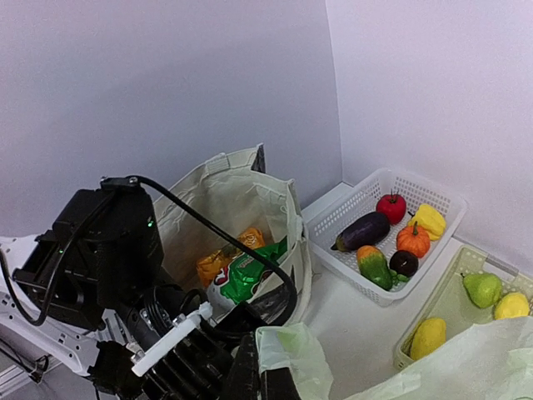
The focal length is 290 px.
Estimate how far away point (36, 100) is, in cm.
34.5
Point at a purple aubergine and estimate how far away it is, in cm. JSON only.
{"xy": [365, 230], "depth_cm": 61.5}
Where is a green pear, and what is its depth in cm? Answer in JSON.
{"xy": [479, 288], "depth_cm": 43.1}
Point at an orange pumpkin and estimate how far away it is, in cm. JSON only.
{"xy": [412, 238], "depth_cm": 57.3}
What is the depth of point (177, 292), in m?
0.198
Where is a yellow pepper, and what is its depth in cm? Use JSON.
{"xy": [429, 219], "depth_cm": 59.4}
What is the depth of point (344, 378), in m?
0.425
